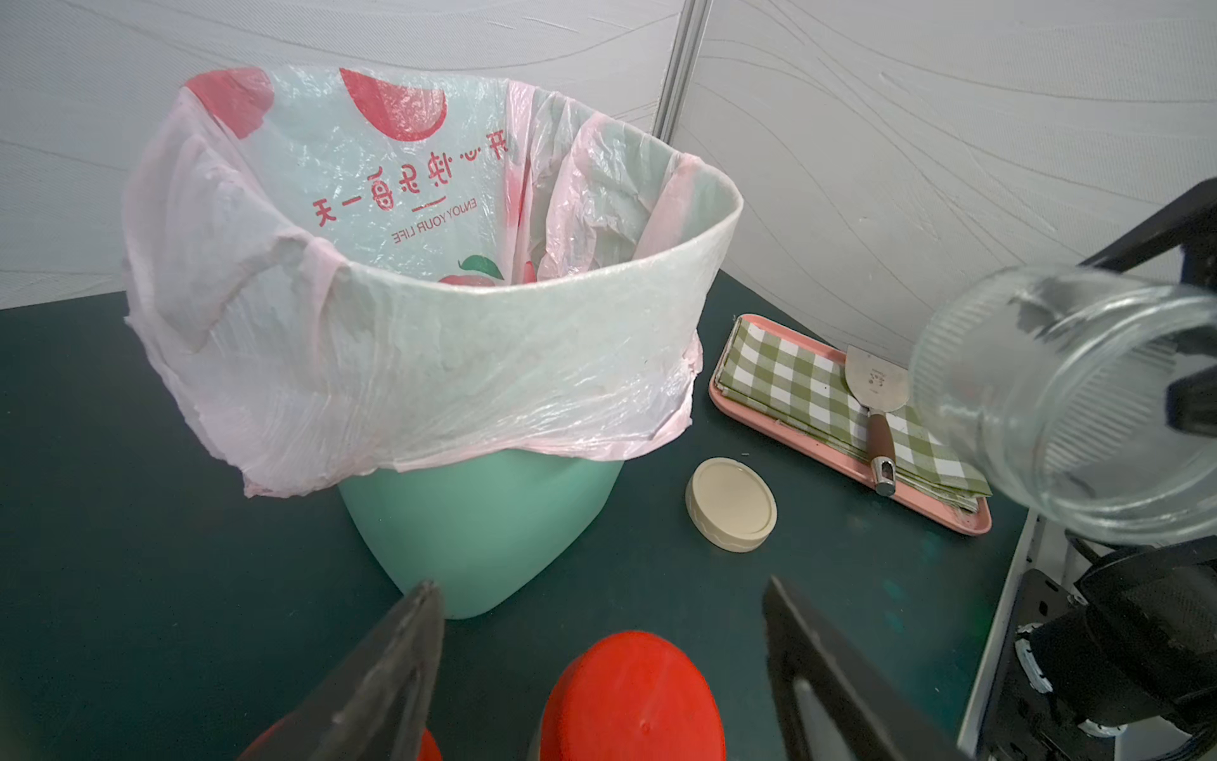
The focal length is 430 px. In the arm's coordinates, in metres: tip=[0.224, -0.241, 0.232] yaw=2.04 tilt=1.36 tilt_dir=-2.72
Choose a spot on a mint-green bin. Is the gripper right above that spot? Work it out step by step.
Mint-green bin: pixel (471, 524)
Spot straight below the gripper: (549, 730)
Gap right in the picture ≈ -0.044 m
Gap up in the picture ≈ 0.072 m
Picture right, in the arm's axes = (cos(yaw), sin(yaw)) = (cos(2.04), sin(2.04)) = (-0.452, 0.892)
Picture up, in the arm's axes = (-sin(yaw), cos(yaw)) = (-0.892, -0.452)
Move = gap right × picture right + gap up × picture up = -0.044 × (-0.452, 0.892) + 0.072 × (-0.892, -0.452) = (-0.044, -0.072) m
Goal = tip + move = (0.224, -0.241) + (-0.044, -0.072) = (0.180, -0.313) m
Length of the move = √((-0.044)² + (-0.072)²) = 0.084 m
Lined up (within 0.02 m)? 0.084 ≥ 0.02, so no
